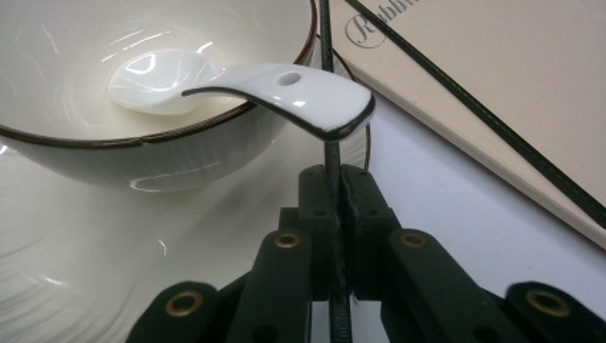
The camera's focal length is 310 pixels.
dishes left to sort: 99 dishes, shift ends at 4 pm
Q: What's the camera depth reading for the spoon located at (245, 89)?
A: 7.7 cm
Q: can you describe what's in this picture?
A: a shiny pale bowl with a dark rim sits on the left with a white spoon resting in it, on top of a wide white dish. a black gripper points up from the bottom with a thin dark stick between its jaws. on the right there's a flat beige item with some printed lettering and another dark stick lying across it.
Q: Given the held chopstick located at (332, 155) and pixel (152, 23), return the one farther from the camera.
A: Pixel (152, 23)
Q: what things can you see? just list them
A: bowl, spoon, white dish, two dark sticks, beige flat item, black gripper
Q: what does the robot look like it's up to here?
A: it seems to be handling a thin dark stick, maybe a chopstick, around some tableware.
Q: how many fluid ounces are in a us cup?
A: there are 8 fluid ounces in a us cup.
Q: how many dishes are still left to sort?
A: there are 99 dishes left to sort.
